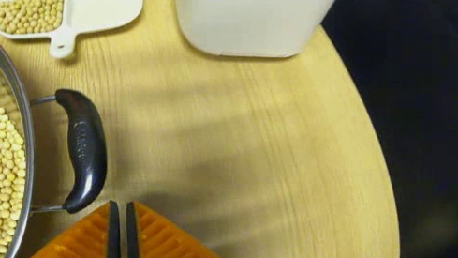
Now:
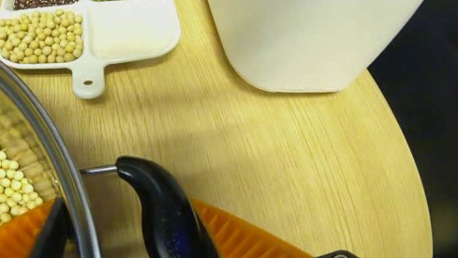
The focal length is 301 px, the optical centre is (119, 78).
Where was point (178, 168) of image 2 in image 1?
[129, 117]
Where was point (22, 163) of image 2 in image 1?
[8, 110]
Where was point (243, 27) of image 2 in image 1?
[186, 0]
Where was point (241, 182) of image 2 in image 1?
[182, 129]
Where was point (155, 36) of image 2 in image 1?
[122, 9]
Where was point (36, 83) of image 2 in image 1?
[25, 49]
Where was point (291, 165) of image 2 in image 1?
[232, 119]
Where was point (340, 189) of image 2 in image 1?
[283, 146]
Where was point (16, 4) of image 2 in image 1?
out of view
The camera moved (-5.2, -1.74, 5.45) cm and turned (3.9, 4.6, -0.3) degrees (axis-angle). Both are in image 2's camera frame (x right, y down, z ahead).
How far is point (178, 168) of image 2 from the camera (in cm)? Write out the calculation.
Match in image 1: (129, 117)
Lens distortion: too large to triangulate
Depth by eye ≈ 19.3 cm
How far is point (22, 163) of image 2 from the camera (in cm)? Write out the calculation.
Match in image 1: (8, 110)
Lens distortion: too large to triangulate
Depth by eye ≈ 16.8 cm
